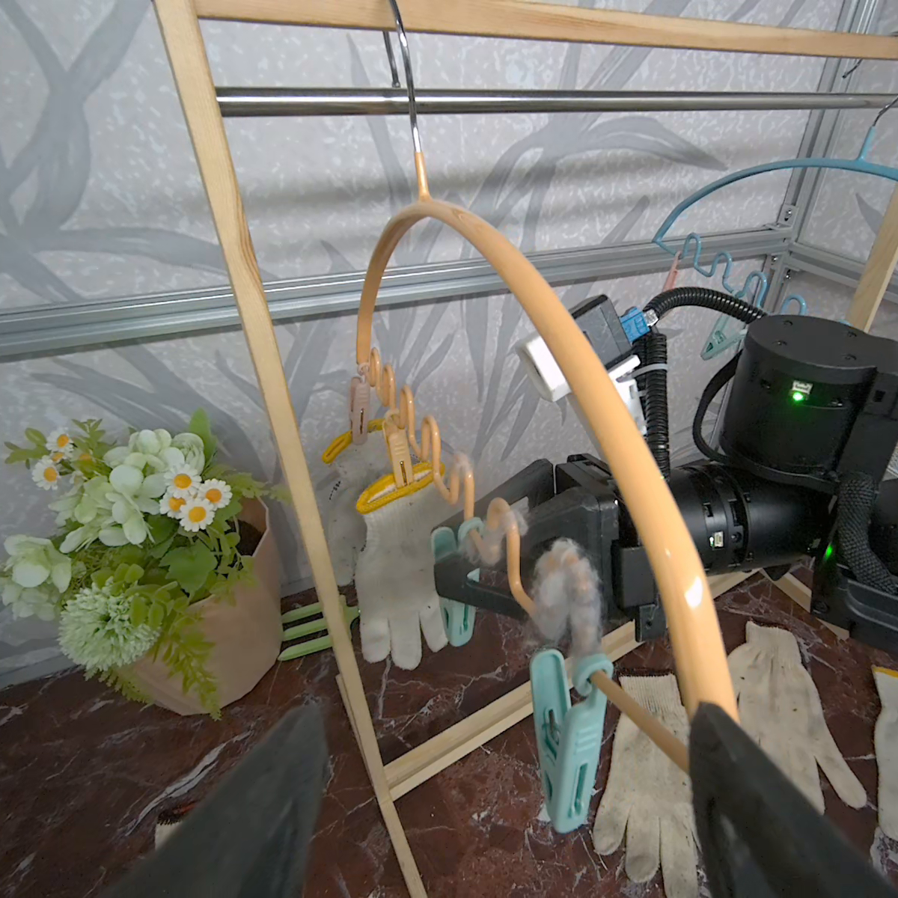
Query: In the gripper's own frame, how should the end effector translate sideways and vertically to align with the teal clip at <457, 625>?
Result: left 2.3 cm; down 10.9 cm
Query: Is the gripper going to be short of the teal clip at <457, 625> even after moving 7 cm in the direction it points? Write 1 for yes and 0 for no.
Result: 1
